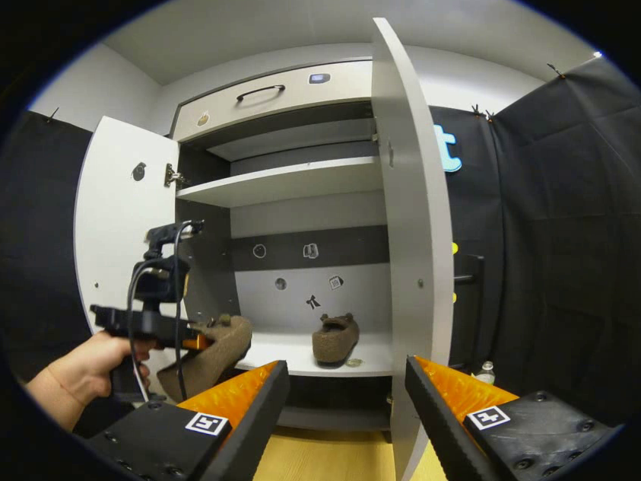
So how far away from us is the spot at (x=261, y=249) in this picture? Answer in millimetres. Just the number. 762
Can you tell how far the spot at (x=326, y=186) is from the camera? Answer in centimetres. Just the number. 60.9
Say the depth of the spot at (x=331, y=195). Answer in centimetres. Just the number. 73.4
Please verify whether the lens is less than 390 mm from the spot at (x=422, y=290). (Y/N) Y
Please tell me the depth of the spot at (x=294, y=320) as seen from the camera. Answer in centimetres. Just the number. 73.5
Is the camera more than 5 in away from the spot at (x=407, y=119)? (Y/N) Y
